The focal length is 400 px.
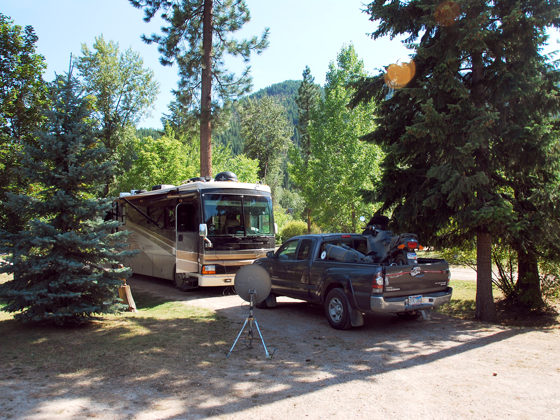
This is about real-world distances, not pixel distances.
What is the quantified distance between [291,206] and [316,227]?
24.4 m

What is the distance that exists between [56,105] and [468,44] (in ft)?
26.2

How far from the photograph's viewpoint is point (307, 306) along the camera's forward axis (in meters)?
10.3

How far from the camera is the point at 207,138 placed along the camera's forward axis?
17.0 m

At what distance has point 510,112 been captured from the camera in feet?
28.2

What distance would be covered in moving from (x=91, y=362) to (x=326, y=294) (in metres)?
4.34

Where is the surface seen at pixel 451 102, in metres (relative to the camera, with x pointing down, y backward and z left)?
(-2.34, -8.70, -3.75)

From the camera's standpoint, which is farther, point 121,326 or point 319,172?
point 319,172

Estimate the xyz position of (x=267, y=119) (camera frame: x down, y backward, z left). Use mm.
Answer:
(-11811, -52670, 1647)

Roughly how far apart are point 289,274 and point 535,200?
5404 mm

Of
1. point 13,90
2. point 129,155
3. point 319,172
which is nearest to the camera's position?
point 13,90

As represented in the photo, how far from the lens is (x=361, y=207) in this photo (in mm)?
20217

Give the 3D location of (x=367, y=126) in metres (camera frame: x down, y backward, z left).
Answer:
(-4.29, -20.47, -4.50)

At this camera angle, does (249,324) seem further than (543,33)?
No

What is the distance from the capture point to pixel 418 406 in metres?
4.31

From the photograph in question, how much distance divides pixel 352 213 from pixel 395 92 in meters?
11.8

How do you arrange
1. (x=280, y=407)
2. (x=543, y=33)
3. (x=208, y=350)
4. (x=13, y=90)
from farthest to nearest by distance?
(x=13, y=90) > (x=543, y=33) > (x=208, y=350) > (x=280, y=407)

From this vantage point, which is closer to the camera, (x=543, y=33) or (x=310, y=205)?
(x=543, y=33)

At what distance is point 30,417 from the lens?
4032mm

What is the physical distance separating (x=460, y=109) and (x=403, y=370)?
532cm

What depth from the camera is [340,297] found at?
757cm

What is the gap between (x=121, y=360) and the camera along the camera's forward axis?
573 centimetres

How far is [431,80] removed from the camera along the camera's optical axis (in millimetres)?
8436
